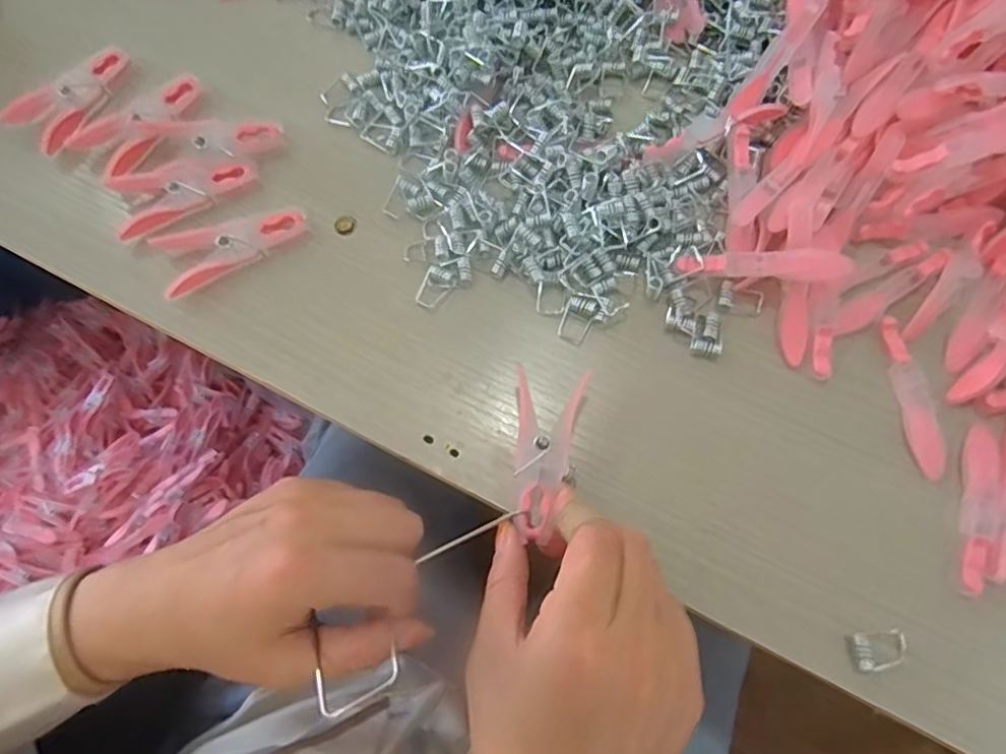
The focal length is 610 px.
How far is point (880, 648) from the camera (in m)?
0.257
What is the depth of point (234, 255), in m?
0.314
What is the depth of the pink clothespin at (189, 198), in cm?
32.7
